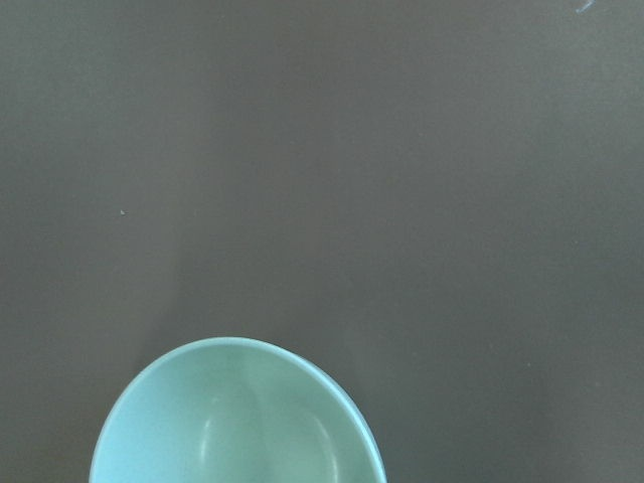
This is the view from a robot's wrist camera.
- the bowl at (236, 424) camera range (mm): 234
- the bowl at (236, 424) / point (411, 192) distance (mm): 147
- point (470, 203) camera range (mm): 229
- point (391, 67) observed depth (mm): 250
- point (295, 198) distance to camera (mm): 256
